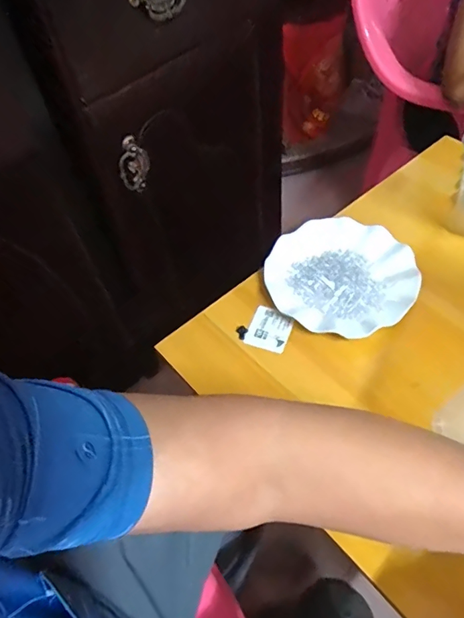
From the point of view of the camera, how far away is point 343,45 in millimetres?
1331

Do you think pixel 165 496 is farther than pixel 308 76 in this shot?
No

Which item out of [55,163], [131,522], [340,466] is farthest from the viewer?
[55,163]

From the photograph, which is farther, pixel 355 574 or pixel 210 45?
pixel 355 574

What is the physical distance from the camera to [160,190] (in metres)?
0.820

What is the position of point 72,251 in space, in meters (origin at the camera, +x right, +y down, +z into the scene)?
(-0.271, -0.098, 0.788)

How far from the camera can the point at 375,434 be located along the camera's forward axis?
278 millimetres

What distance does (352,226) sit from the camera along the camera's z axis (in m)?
0.623

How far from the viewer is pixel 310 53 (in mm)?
1307

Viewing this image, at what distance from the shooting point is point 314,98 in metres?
1.547

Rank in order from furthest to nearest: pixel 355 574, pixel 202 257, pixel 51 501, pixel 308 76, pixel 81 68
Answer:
1. pixel 308 76
2. pixel 202 257
3. pixel 355 574
4. pixel 81 68
5. pixel 51 501

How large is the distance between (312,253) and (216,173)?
336 millimetres

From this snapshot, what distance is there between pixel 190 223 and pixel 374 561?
26.54 inches

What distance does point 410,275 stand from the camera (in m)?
0.571

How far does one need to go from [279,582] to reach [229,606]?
25.3 cm

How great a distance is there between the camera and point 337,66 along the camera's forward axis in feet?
4.578

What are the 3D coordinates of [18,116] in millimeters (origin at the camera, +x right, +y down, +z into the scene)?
(-249, -224, 539)

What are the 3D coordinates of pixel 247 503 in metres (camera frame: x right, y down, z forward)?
(0.009, 0.111, 0.265)

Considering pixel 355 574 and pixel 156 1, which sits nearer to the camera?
pixel 156 1

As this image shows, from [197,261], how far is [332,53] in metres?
0.816

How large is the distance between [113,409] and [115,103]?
51.9 centimetres

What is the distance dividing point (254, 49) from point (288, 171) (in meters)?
0.822

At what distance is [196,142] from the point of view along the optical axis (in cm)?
79.2
